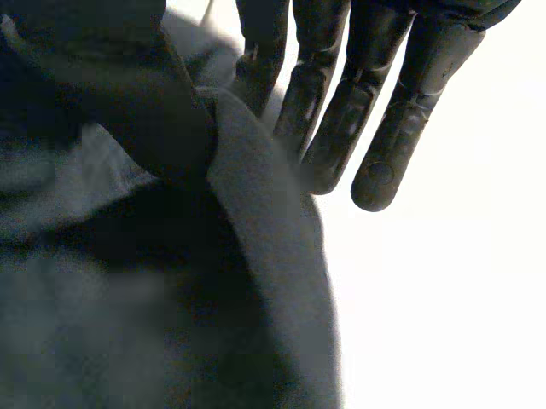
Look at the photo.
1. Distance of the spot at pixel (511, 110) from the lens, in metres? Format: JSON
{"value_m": 0.426}
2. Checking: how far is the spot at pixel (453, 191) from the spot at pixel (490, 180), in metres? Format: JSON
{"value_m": 0.046}
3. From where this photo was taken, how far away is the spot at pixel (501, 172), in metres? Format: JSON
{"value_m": 0.434}
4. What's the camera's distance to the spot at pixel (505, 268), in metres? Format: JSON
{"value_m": 0.432}
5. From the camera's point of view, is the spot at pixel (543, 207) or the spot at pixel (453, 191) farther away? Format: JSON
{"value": "spot at pixel (453, 191)"}
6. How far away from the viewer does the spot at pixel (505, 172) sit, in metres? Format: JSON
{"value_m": 0.431}
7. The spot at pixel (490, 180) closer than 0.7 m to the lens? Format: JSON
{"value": true}
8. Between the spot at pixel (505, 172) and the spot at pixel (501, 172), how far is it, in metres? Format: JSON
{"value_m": 0.005}
